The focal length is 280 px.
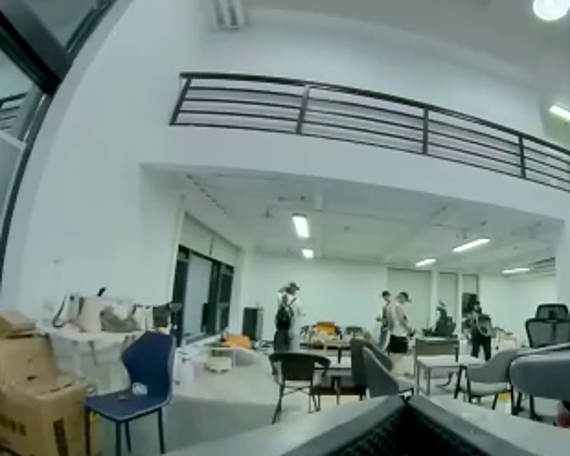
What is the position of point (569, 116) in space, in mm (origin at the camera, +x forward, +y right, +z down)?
(3316, 5140, -2465)

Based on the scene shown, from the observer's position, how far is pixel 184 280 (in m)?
5.234

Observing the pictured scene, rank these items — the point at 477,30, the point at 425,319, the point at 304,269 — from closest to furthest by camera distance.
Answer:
1. the point at 477,30
2. the point at 425,319
3. the point at 304,269

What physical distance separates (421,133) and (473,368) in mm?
2924

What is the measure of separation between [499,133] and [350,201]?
8.085ft

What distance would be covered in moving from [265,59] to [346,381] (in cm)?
423.2

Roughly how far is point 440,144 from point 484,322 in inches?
118.89

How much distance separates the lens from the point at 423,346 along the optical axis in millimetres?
4090

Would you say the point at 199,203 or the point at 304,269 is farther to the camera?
the point at 304,269

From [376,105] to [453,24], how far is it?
6.428ft

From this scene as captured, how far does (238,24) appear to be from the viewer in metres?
3.986

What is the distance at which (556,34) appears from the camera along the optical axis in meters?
2.601

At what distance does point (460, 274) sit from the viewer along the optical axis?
4.914m

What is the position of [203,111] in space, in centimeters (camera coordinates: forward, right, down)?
(359.7, -107.3, -143.5)

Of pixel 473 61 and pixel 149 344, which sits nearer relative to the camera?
pixel 149 344

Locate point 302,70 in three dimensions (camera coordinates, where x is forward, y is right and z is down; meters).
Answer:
(3.666, 0.116, -2.125)

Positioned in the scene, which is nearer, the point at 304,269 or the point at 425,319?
the point at 425,319

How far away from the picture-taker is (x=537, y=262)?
4.042 metres

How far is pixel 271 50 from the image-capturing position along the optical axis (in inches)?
150.51

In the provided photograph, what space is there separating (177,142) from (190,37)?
5.132 ft

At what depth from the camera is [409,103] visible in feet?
10.770

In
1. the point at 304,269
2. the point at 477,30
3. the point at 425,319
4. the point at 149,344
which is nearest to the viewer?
the point at 149,344

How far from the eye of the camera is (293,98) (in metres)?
3.519
